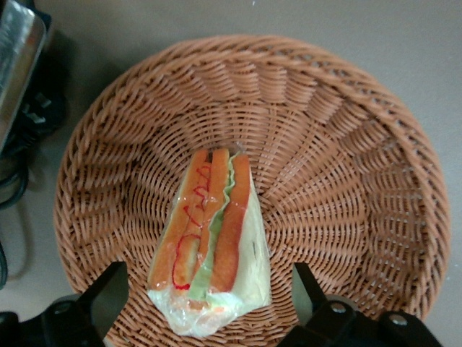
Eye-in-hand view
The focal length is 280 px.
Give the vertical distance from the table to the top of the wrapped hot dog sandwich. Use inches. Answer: 5.2
